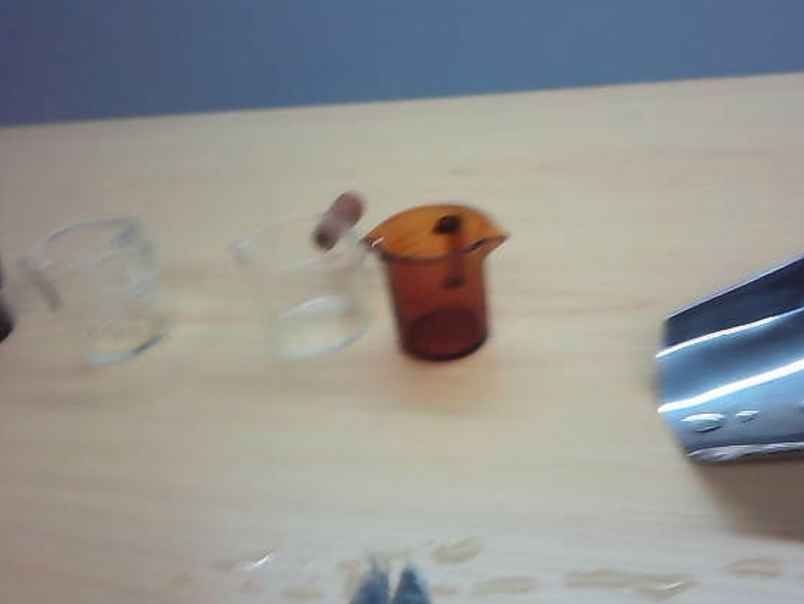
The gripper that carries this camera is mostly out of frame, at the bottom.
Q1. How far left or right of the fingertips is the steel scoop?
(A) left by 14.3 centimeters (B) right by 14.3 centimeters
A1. (B)

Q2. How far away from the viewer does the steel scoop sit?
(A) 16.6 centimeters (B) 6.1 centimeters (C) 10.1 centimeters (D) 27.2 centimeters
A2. (D)

